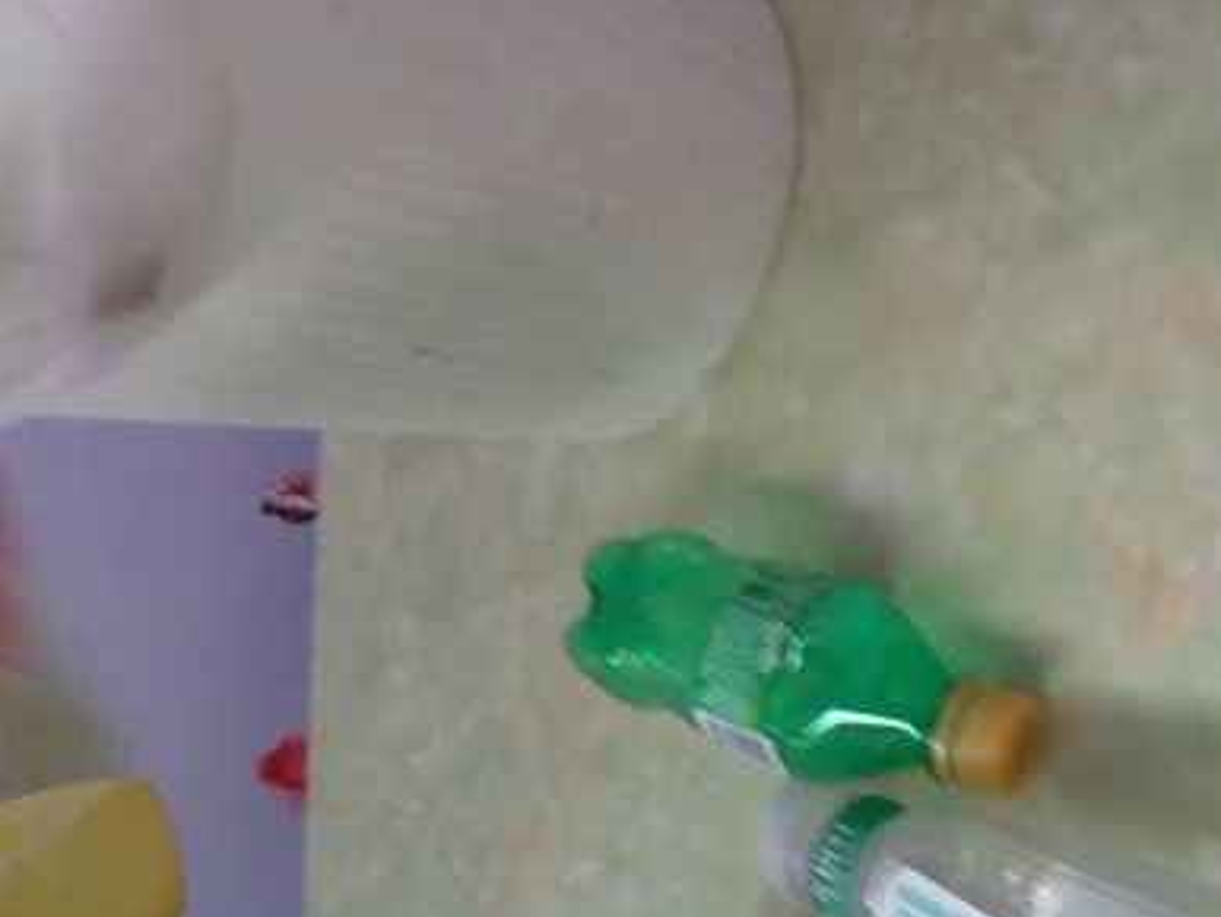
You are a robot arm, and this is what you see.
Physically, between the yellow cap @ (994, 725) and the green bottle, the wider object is the green bottle.
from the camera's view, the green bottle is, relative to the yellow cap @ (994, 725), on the left.
